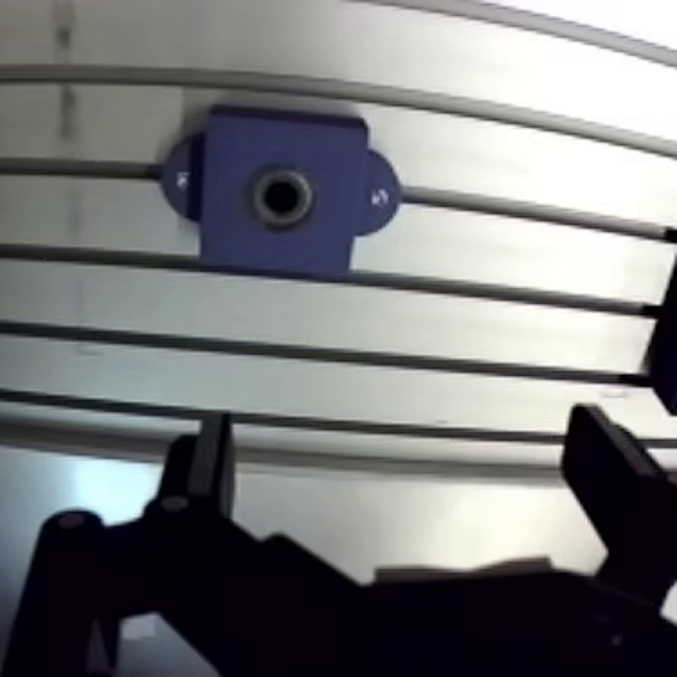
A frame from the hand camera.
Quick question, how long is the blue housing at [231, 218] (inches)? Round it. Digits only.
5
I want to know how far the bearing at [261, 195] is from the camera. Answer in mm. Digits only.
320
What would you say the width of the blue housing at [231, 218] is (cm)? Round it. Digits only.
8
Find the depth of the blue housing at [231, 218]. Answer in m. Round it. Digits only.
0.33
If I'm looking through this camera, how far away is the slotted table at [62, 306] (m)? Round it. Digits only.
0.38
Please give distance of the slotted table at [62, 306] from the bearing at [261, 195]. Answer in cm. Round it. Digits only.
14
